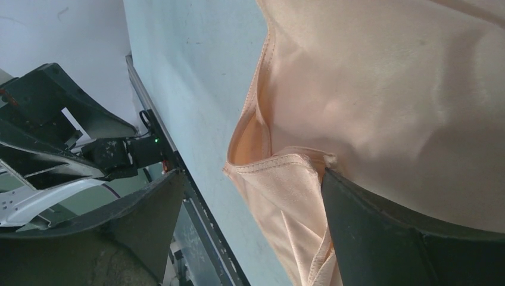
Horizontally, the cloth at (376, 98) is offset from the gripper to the right.
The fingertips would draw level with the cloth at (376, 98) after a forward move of 12 mm.
